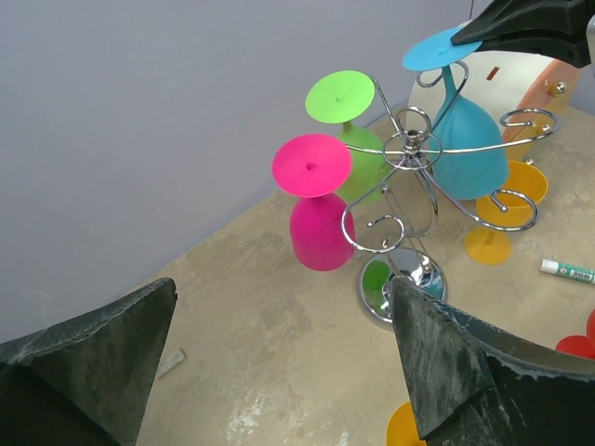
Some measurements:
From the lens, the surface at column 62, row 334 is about 8.6 cm away.
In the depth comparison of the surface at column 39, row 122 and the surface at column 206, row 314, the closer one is the surface at column 39, row 122.
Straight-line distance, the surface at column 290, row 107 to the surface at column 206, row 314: 42.2 cm.
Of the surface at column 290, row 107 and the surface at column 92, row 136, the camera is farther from the surface at column 290, row 107.
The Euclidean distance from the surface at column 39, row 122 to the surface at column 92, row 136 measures 6.5 cm.
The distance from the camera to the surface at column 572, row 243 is 59.6 cm.
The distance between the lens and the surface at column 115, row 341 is 9.9 cm.
